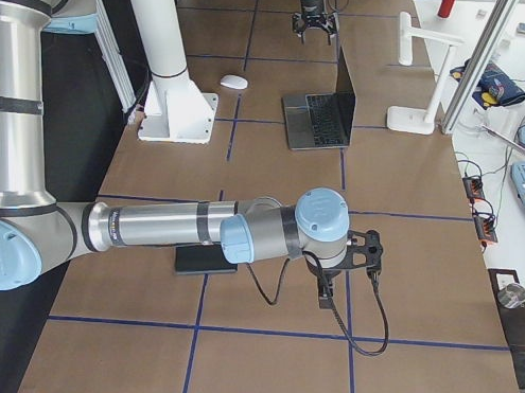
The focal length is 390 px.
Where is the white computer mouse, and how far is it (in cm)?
(227, 81), 160.0 cm
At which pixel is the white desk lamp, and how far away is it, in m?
(400, 119), 1.453 m
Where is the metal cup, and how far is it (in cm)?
(510, 296), 108.1 cm
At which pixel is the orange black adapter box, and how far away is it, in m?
(474, 188), 1.376 m
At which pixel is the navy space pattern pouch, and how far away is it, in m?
(495, 87), 1.723 m
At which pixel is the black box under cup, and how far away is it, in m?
(519, 331), 1.057 m
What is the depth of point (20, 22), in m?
0.542
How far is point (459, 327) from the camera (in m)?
1.025
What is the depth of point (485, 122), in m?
1.621
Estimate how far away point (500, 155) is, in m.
1.517
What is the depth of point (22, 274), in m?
0.576
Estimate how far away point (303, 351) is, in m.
0.989
